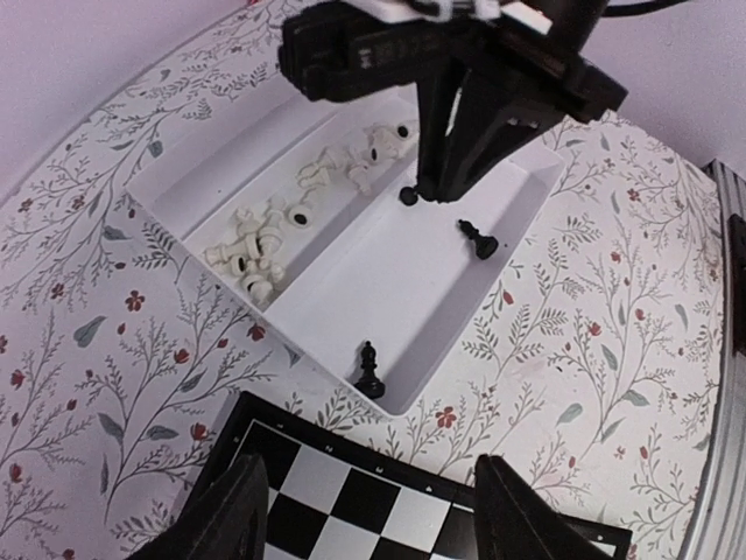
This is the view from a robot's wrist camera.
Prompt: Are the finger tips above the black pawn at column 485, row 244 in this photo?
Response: no

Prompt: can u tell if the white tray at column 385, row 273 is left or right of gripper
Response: right

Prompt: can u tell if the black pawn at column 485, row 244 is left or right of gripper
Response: right

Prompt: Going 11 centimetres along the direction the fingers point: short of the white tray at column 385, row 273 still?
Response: yes

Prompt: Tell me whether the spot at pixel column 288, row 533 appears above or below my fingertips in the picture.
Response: below

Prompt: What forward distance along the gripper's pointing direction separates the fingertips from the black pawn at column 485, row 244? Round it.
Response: 8 inches

